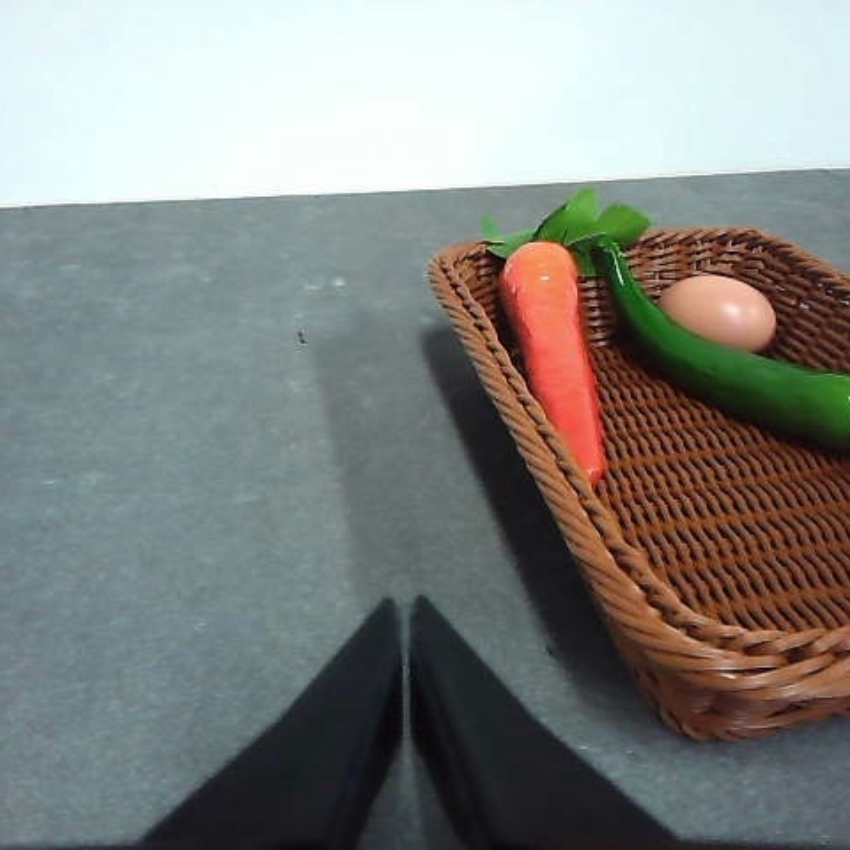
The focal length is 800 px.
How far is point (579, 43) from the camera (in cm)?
70.2
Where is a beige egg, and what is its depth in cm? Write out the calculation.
Position in the image: (716, 310)
Edge pixels: (667, 287), (774, 330)
Apparent size = √((774 − 667)² + (330 − 287)²) = 115 px
True size ≈ 5.7 cm
Depth = focal length × true size / apparent size = 800 × 5.7 / 115 = 39.7 cm
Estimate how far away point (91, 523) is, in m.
0.336
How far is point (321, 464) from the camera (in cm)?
37.3
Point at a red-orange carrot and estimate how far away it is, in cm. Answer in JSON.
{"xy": [556, 346], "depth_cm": 35.9}
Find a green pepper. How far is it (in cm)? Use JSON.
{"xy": [730, 372], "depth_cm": 36.9}
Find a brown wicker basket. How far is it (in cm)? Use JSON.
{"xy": [765, 657], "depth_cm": 19.2}
